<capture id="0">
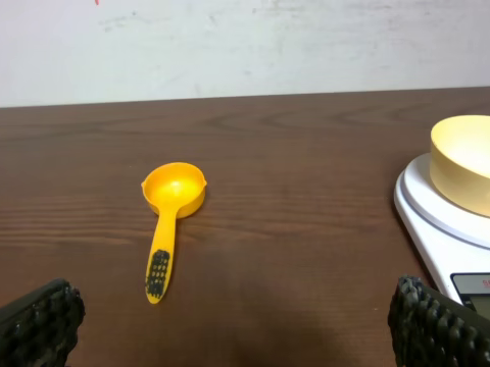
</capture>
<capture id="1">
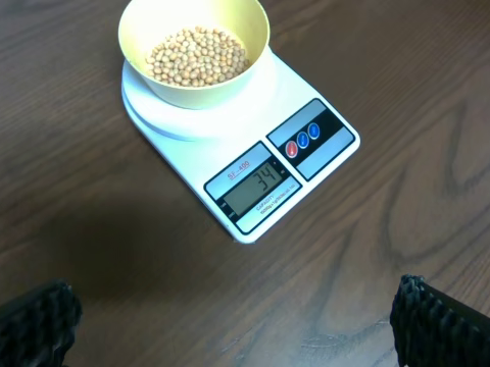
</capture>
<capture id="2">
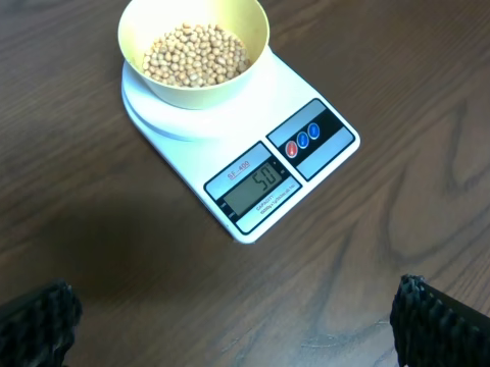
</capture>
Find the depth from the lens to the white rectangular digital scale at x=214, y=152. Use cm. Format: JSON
{"answer_cm": 28}
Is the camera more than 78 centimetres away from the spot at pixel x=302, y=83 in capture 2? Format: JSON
{"answer": false}
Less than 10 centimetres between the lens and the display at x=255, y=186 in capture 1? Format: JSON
{"answer": false}
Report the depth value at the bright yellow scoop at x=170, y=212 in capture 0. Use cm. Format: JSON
{"answer_cm": 33}
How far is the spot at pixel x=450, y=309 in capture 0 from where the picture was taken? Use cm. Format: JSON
{"answer_cm": 8}
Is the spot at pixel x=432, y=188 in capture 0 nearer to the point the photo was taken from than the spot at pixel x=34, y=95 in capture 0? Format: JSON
{"answer": true}
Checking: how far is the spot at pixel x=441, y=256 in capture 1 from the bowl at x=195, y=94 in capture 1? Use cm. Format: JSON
{"answer_cm": 24}
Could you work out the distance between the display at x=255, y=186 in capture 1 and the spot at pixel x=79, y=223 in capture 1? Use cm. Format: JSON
{"answer_cm": 15}
